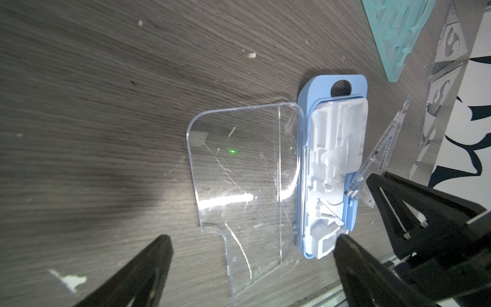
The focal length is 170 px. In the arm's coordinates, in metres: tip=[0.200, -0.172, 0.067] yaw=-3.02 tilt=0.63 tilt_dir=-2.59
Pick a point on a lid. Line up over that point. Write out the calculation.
Lid: at (244, 143)
Spot straight below the gripper: (212, 203)
Gap right in the image ≈ 0.031 m
Gap up in the image ≈ 0.044 m
Image right, in the arm's axes = (cos(yaw), sin(yaw)) = (cos(-3.02), sin(-3.02)) = (-0.993, -0.121)
Image up, in the arm's axes = (-sin(yaw), cos(yaw)) = (0.121, -0.993)
Move = gap right × image right + gap up × image up = 0.031 × (-0.993, -0.121) + 0.044 × (0.121, -0.993) = (-0.025, -0.047) m
Goal = tip + move = (0.200, -0.172) + (-0.025, -0.047) = (0.175, -0.219) m
Length of the move = √((-0.025)² + (-0.047)²) = 0.053 m
Already lined up (within 0.02 m)? 0.053 ≥ 0.02, so no
